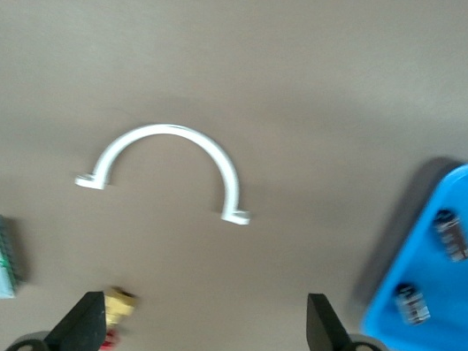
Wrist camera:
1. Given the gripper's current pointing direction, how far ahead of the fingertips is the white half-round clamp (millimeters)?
About 227 mm.
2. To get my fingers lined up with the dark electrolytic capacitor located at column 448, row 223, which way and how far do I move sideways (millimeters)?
Right by 268 mm.
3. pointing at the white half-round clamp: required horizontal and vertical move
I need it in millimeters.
Left by 139 mm / up by 44 mm.
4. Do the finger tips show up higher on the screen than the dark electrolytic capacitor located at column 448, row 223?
No.
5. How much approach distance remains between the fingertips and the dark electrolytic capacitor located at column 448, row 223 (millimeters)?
About 235 mm.
